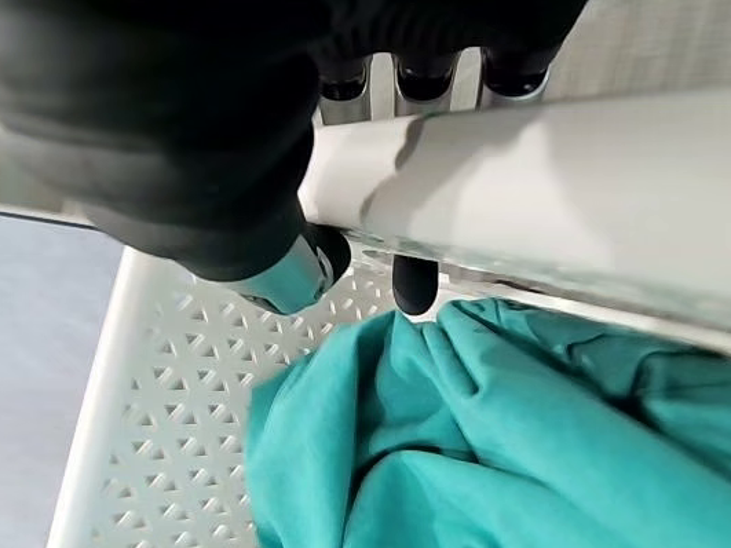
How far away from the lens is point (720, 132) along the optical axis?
6.3 centimetres

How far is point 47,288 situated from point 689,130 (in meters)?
0.828

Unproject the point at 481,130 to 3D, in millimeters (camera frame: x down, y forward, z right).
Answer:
(-29, 88, 23)

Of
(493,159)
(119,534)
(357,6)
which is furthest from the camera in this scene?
(119,534)

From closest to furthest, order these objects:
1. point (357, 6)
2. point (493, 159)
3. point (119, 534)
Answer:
point (357, 6)
point (493, 159)
point (119, 534)

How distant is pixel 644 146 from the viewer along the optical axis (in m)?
0.070

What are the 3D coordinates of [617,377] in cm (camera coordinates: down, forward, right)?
(3.4, 13.9, 8.1)

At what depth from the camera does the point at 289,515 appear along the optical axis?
14.5 centimetres

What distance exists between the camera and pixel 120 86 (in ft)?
0.164

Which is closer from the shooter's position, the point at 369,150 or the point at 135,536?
the point at 369,150

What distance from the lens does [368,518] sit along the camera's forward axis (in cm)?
13.6

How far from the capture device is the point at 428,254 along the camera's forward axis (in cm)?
11.4

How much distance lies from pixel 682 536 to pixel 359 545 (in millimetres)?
92

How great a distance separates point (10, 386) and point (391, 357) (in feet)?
2.601

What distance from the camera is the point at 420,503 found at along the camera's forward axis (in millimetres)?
140

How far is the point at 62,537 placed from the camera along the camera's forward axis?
0.587 feet

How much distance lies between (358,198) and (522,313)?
7.3cm

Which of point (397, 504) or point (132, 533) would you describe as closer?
point (397, 504)

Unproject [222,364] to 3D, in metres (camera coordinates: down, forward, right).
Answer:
(0.039, 0.190, -0.062)

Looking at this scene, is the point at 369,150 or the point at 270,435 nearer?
the point at 369,150

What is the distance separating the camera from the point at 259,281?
0.091 m

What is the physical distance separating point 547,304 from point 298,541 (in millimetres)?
114

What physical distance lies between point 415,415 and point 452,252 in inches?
2.74
